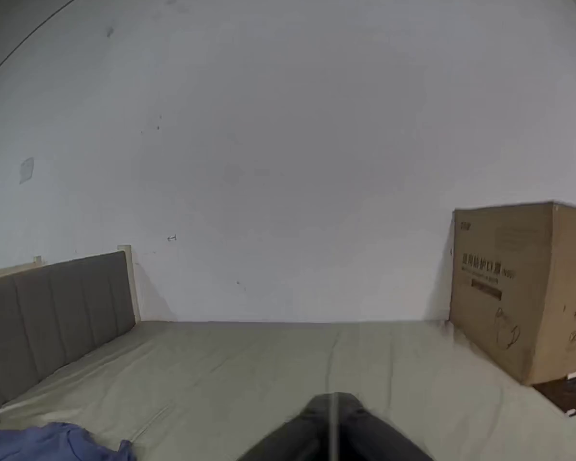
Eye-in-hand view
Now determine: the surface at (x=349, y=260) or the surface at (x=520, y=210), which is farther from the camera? The surface at (x=349, y=260).
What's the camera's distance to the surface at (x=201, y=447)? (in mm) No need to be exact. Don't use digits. Four hundred four millimetres.
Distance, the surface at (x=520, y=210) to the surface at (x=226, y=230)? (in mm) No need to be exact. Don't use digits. One thousand ninety-nine millimetres.
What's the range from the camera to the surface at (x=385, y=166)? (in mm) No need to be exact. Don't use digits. One thousand eighty-five millimetres.
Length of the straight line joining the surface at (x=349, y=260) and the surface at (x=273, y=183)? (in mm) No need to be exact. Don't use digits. Four hundred fifty-four millimetres.
